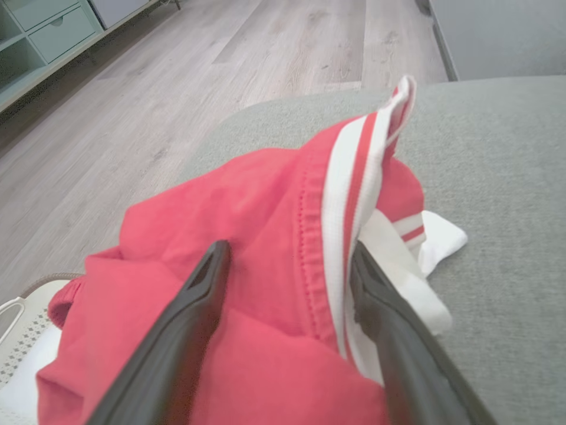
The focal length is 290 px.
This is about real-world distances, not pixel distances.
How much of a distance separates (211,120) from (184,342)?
1.100m

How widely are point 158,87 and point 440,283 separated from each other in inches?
59.92

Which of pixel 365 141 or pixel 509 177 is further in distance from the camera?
pixel 509 177

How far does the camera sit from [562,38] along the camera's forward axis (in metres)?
0.399

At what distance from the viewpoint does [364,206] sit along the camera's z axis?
9.2 centimetres

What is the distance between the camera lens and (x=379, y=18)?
1.433 m

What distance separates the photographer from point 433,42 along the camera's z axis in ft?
3.809

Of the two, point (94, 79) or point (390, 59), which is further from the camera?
point (94, 79)

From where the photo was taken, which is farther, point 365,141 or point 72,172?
point 72,172

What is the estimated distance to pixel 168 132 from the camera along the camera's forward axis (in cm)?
109.0

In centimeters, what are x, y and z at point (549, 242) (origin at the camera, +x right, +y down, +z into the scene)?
(15.0, 1.7, 15.5)

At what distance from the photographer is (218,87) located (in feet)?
4.116

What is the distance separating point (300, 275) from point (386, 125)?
5.6 cm

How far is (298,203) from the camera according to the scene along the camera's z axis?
9.3cm

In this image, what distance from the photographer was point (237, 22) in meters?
1.803

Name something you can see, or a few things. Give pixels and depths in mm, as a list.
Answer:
- garment (262, 201): 104 mm

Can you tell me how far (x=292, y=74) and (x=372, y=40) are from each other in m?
0.409

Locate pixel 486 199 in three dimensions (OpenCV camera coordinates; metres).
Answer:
(0.131, -0.008, 0.183)
